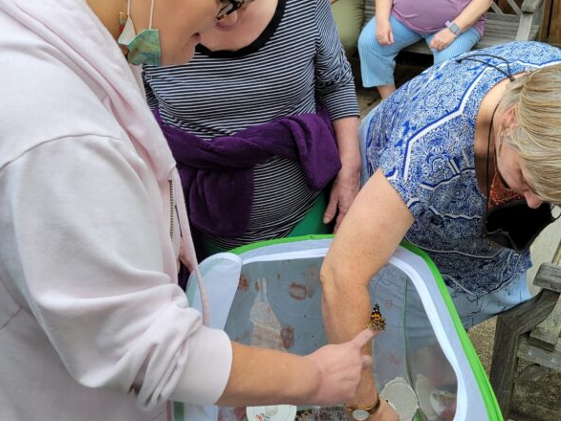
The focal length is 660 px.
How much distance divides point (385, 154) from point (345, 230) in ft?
0.69

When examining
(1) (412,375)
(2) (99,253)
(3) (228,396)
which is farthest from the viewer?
(1) (412,375)

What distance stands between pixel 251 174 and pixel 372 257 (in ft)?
1.66

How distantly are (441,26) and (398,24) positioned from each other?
0.91 feet

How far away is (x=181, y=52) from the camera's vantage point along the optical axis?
3.38ft

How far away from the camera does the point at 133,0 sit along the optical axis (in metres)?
0.92

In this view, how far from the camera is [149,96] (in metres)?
1.82

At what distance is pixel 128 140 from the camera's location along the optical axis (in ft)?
2.88

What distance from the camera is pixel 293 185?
73.0 inches

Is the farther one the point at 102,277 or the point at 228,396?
the point at 228,396

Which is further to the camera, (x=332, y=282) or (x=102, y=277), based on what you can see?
(x=332, y=282)

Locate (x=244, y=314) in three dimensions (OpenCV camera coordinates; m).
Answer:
(-0.09, 0.25, 1.64)

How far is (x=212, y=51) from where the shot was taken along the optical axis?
5.30ft

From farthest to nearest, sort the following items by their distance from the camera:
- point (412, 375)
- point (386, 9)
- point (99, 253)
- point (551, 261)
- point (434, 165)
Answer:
point (386, 9) > point (551, 261) > point (412, 375) > point (434, 165) > point (99, 253)

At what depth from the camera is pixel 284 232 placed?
6.34ft

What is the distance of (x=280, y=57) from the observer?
65.8 inches

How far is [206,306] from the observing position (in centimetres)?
131

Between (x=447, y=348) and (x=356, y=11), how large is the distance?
3.60 meters

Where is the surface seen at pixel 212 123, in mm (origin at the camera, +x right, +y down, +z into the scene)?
(-175, -226, 1727)

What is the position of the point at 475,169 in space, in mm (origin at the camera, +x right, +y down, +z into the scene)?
(430, -89, 1410)

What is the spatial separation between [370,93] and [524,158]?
3399 millimetres

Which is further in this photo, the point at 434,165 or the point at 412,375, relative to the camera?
the point at 412,375

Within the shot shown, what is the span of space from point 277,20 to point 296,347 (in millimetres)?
857
